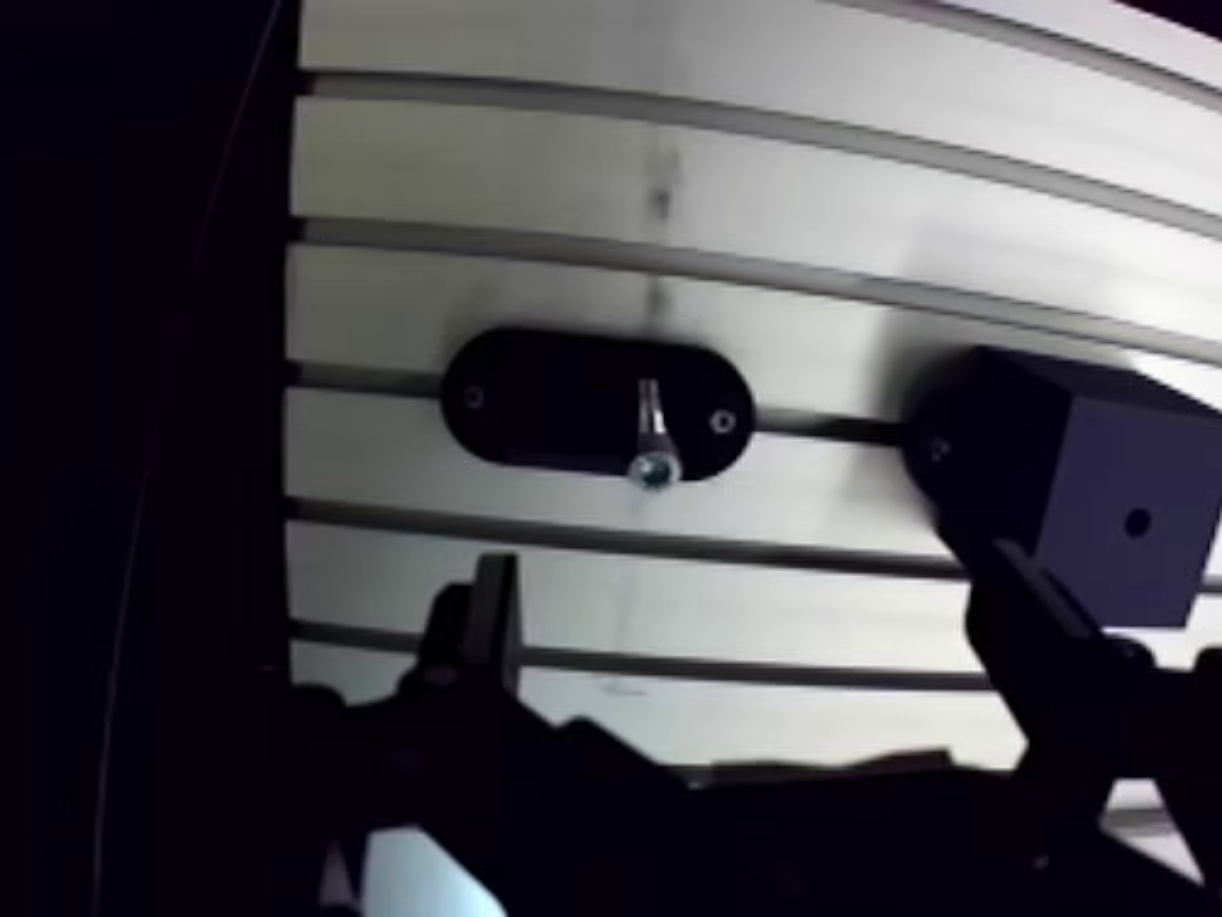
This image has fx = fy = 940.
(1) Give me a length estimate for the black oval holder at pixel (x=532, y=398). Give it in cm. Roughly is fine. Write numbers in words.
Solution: Eleven centimetres.
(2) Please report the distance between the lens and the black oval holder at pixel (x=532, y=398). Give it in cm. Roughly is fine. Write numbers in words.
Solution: Thirty centimetres.
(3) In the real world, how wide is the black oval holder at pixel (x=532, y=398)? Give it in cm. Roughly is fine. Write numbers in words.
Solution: Five centimetres.
